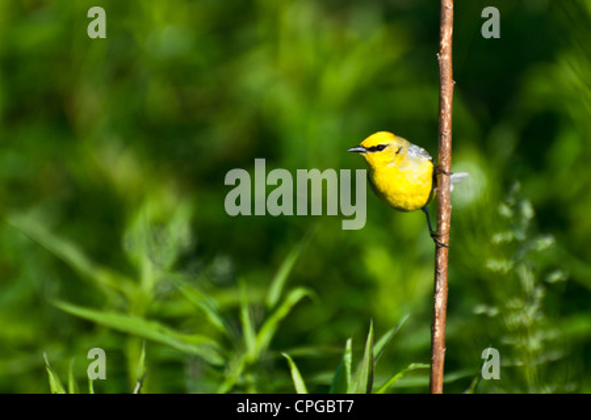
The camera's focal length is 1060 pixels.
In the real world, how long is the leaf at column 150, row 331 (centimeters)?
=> 10.5
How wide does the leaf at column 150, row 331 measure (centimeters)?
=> 1.1
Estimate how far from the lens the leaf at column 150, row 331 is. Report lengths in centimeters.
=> 62.9
